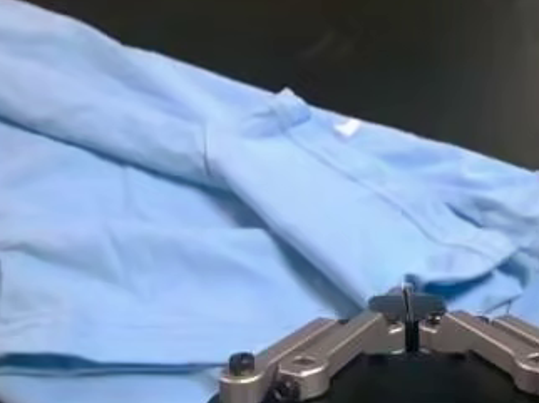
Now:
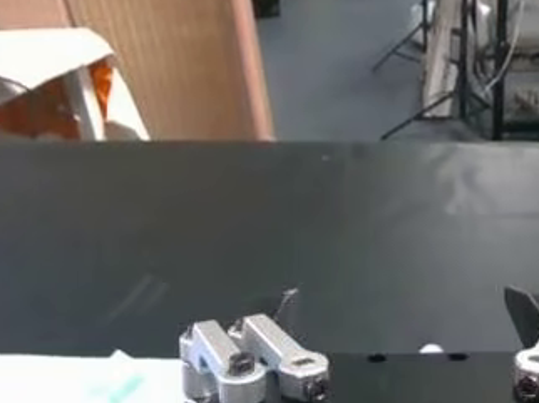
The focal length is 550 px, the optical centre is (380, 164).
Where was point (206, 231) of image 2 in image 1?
[385, 11]
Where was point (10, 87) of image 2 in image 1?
out of view
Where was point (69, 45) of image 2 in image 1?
out of view
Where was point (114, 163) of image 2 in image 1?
out of view
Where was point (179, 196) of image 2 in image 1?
out of view
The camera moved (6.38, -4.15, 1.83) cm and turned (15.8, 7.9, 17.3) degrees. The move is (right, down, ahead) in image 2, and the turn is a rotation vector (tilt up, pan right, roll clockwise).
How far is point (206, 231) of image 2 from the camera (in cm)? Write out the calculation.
Same point in image 1: (385, 11)
Lens distortion: small
Without the rotation = (385, 11) rotated by (-15.8, -7.9, -17.3) degrees = (288, 180)
Disparity in x = 288 - 206 = 82 px
Pixels from centre = 288 - 380 = -92 px
Depth = (focal length × move right - pixels from centre × move ahead) / disparity = (550 × 6.38 - (-92) × 1.83) / 82 = (3509 - (-168.36)) / 82 = 3677.36 / 82 = 44.8 cm
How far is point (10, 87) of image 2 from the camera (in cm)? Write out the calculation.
Same point in image 1: out of view, so can't triangulate
Depth by eye ≈ 97.0 cm
